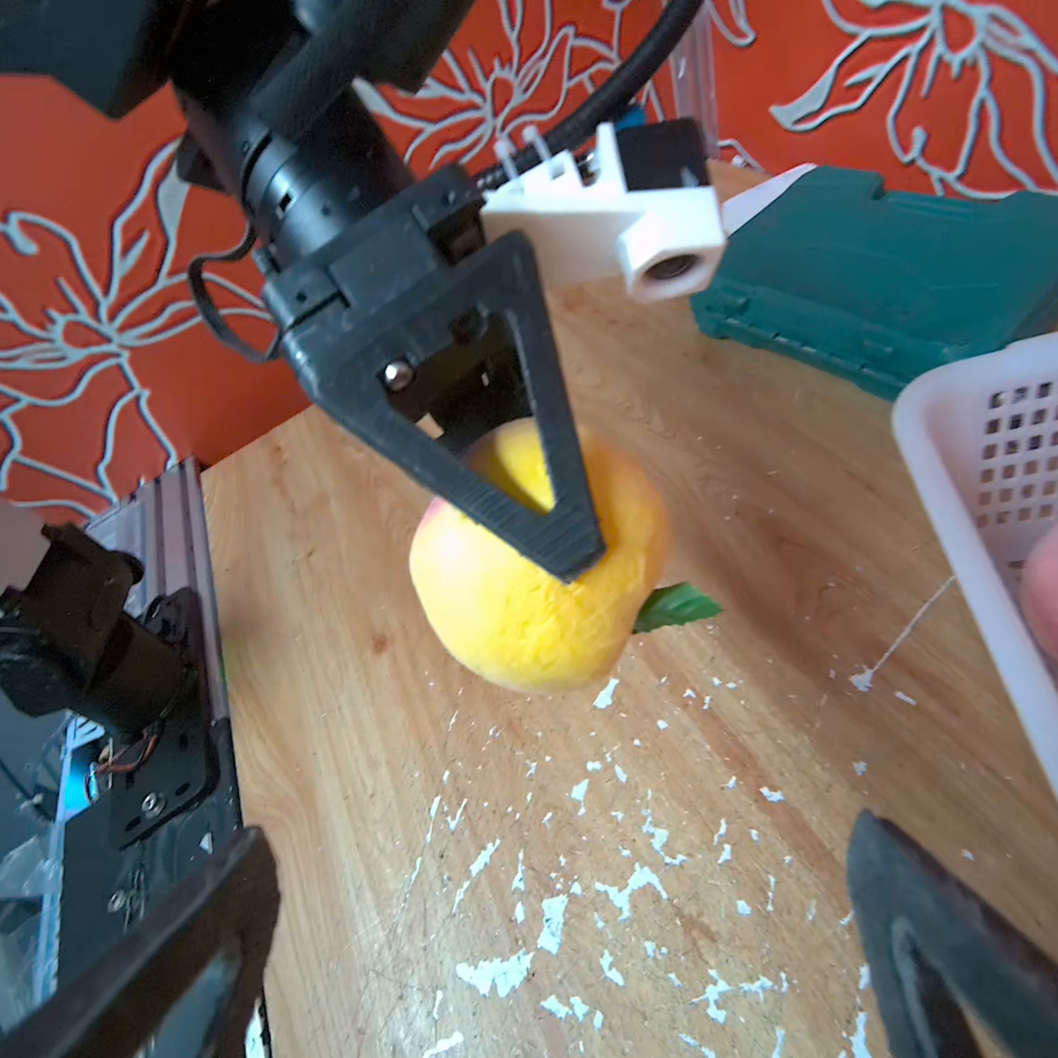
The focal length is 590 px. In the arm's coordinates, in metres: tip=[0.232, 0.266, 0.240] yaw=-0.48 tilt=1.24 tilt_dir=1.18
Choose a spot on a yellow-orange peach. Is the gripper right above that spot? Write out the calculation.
Yellow-orange peach: at (533, 595)
Going straight down, the gripper lands at: (707, 1023)
Offset right in the picture ≈ -0.016 m
Offset up in the picture ≈ 0.067 m
Picture right, in the arm's axes = (cos(yaw), sin(yaw)) = (cos(-0.48), sin(-0.48)) = (0.887, -0.462)
Picture up, in the arm's axes = (-sin(yaw), cos(yaw)) = (0.462, 0.887)
Move = offset right × picture right + offset up × picture up = -0.016 × (0.887, -0.462) + 0.067 × (0.462, 0.887) = (0.017, 0.067) m
New position = tip + move = (0.232, 0.266) + (0.017, 0.067) = (0.249, 0.333) m
Distance to move = √(0.017² + 0.067²) = 0.069 m
Lined up (within 0.02 m)? 0.069 ≥ 0.02, so no
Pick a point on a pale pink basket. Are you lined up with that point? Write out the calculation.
Pale pink basket: at (955, 512)
Going straight down, the gripper lands at: (707, 1023)
Offset right in the picture ≈ 0.135 m
Offset up in the picture ≈ 0.141 m
Picture right, in the arm's axes = (cos(yaw), sin(yaw)) = (cos(-0.48), sin(-0.48)) = (0.887, -0.462)
Picture up, in the arm's axes = (-sin(yaw), cos(yaw)) = (0.462, 0.887)
Move = offset right × picture right + offset up × picture up = 0.135 × (0.887, -0.462) + 0.141 × (0.462, 0.887) = (0.185, 0.063) m
New position = tip + move = (0.232, 0.266) + (0.185, 0.063) = (0.417, 0.329) m
Distance to move = √(0.185² + 0.063²) = 0.195 m
Lined up (within 0.02 m)? 0.195 ≥ 0.02, so no
